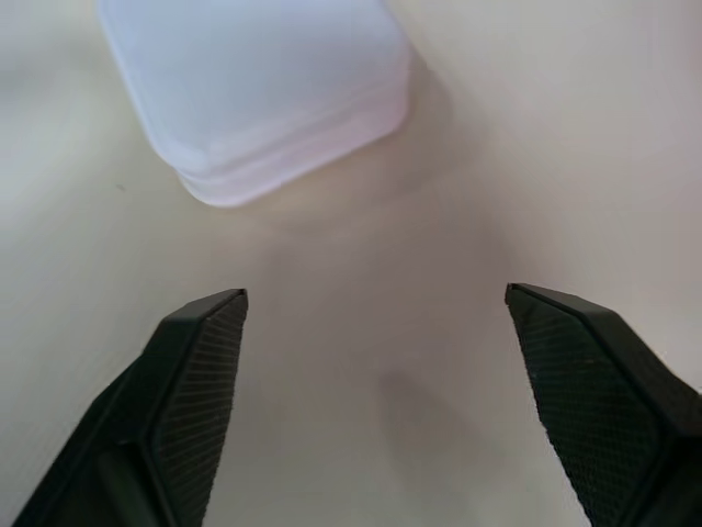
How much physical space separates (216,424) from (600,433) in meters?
0.06

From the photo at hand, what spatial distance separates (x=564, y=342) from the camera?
3.01 inches

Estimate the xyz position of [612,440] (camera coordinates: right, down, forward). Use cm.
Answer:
(4.0, 2.7, 6.4)

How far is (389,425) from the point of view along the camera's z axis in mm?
106

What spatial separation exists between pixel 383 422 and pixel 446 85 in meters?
0.12

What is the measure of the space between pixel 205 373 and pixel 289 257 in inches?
2.73

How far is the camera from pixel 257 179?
14.3 cm

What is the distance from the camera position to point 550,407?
81 mm

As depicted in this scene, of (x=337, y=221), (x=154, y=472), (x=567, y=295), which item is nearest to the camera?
(x=154, y=472)

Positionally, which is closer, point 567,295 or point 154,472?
point 154,472

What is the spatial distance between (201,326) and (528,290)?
67 mm

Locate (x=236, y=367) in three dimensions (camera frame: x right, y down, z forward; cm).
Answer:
(-2.3, 2.2, 9.2)

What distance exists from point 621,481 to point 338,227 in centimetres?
9.9

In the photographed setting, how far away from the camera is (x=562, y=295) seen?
0.284ft

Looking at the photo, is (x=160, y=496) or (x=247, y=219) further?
(x=247, y=219)

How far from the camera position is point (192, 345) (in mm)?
68

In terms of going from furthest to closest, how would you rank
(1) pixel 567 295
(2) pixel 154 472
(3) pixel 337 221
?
1. (3) pixel 337 221
2. (1) pixel 567 295
3. (2) pixel 154 472

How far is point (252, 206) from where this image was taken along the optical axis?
0.476 feet

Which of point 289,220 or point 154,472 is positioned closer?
point 154,472

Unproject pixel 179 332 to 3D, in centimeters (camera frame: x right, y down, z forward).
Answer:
(-2.7, 1.1, 7.0)

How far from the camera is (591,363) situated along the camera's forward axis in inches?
2.69

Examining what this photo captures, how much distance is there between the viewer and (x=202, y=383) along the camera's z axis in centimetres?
7.0

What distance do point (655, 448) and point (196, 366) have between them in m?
0.07
